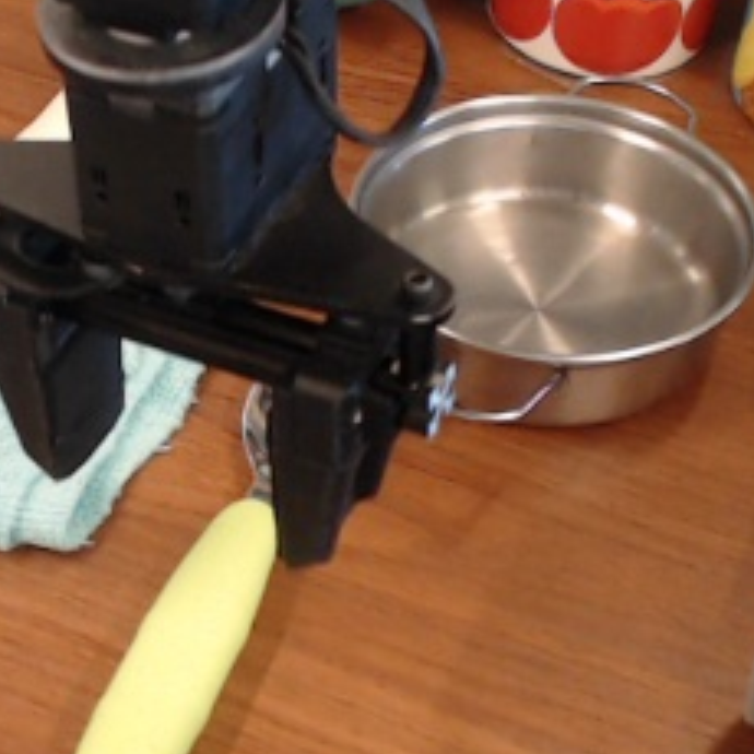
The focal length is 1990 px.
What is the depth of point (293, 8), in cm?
32.6
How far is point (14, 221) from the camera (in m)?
0.369
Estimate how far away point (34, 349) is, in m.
0.370
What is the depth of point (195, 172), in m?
0.321
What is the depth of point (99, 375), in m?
0.398
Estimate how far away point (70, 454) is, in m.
0.397
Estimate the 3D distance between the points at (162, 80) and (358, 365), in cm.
6.5
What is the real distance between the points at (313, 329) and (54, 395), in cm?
5.7
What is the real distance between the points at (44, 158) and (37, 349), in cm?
3.5
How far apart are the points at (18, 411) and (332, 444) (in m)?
0.072
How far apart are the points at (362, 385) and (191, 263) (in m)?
0.035
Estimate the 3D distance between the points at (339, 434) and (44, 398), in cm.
6.6
